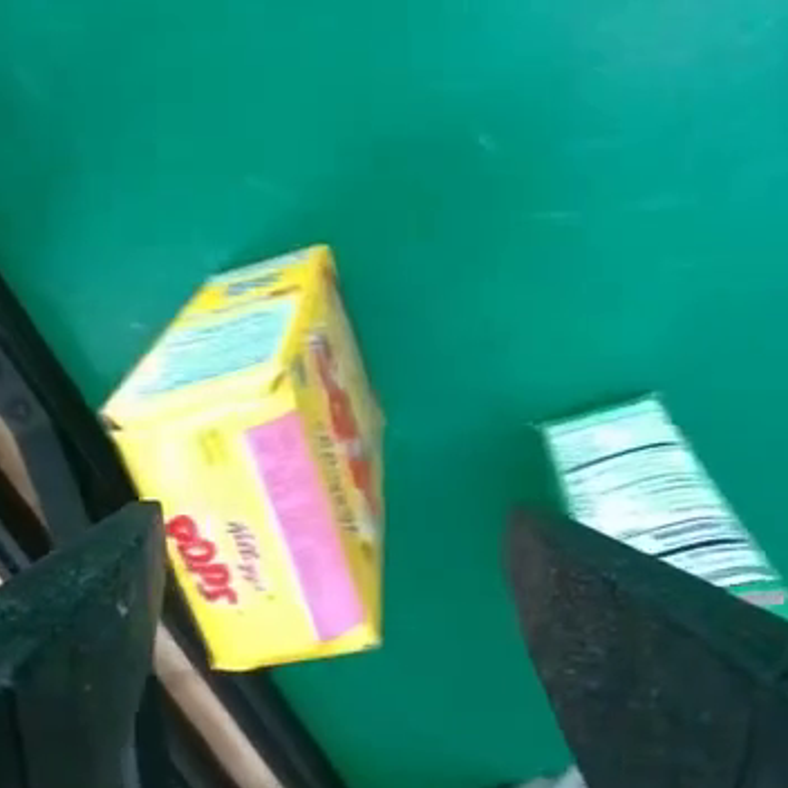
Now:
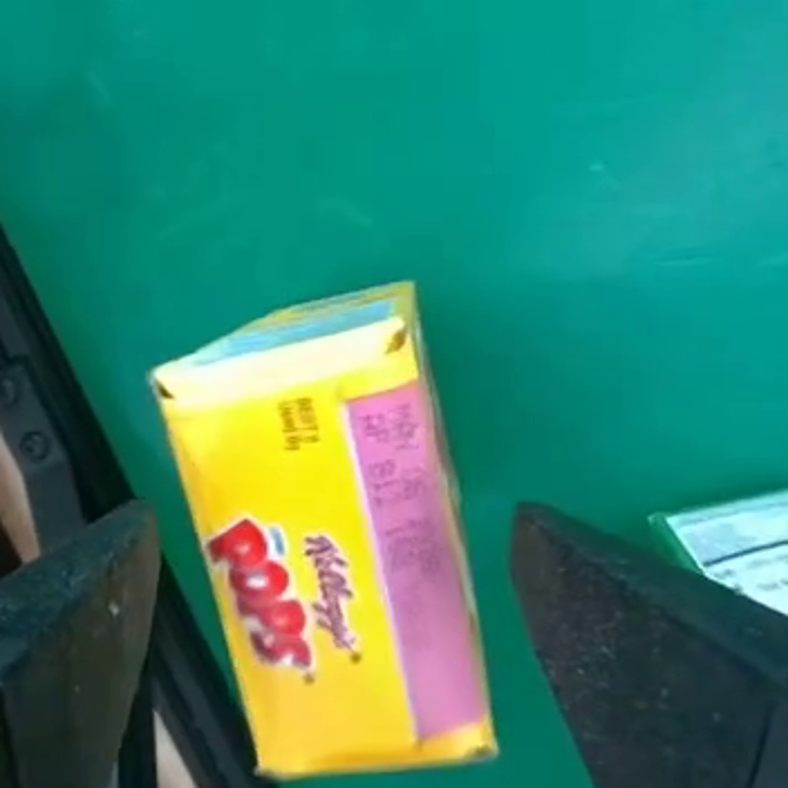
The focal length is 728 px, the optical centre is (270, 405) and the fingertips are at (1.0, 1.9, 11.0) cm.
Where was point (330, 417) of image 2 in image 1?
[234, 442]
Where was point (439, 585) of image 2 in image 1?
[326, 542]
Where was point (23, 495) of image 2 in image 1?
[14, 447]
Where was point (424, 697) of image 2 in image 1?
[322, 616]
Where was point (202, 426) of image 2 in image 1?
[146, 450]
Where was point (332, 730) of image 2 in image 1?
[261, 644]
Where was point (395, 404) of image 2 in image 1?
[278, 428]
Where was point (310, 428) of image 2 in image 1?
[220, 450]
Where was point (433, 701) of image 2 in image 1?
[328, 618]
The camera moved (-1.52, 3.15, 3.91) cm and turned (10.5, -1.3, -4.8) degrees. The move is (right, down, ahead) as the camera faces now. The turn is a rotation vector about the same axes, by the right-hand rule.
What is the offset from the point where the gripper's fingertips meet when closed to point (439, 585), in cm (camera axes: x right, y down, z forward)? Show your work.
Match in image 1: (326, 542)
Lens distortion: small
With the camera's turn undone = (326, 542) rotated by (-10.5, 1.3, 4.8) degrees = (328, 692)
Parallax in x = 328 - 439 = -111 px
Pixels from centre = 328 - 270 = 58 px
Depth = (focal length * move right - pixels from centre * move ahead) / parallax = (728 * (-1.52) - 58 * 3.91) / (-111) = (-1106.56 - 226.78) / (-111) = -1333.34 / (-111) = 12.0 cm
Right of the camera = (x - centre x) * depth / focal length = (439 - 270) * 12.0 / 728 = 2.8 cm
Down from the camera = (y - centre y) * depth / focal length = (585 - 405) * 12.0 / 728 = 3.0 cm
Offset = (right, down, depth) - fingertips = (2.8, 3.0, 12.0) - (1.0, 1.9, 11.0) = (1.8, 1.1, 1.0) cm
Is that point where the fingertips would close? maybe
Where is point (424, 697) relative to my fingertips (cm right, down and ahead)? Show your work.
Match in image 1: (322, 616)
Lens distortion: small
With the camera's turn undone = (322, 616) rotated by (-10.5, 1.3, 4.8) degrees = (318, 776)
Parallax in x = 318 - 424 = -106 px
Pixels from centre = 318 - 270 = 48 px
Depth = (focal length * move right - pixels from centre * move ahead) / parallax = (728 * (-1.52) - 48 * 3.91) / (-106) = (-1106.56 - 187.68) / (-106) = -1294.24 / (-106) = 12.2 cm
Right of the camera = (x - centre x) * depth / focal length = (424 - 270) * 12.2 / 728 = 2.6 cm
Down from the camera = (y - centre y) * depth / focal length = (697 - 405) * 12.2 / 728 = 4.9 cm
Offset = (right, down, depth) - fingertips = (2.6, 4.9, 12.2) - (1.0, 1.9, 11.0) = (1.6, 3.0, 1.2) cm
Is that point where the fingertips would close? no
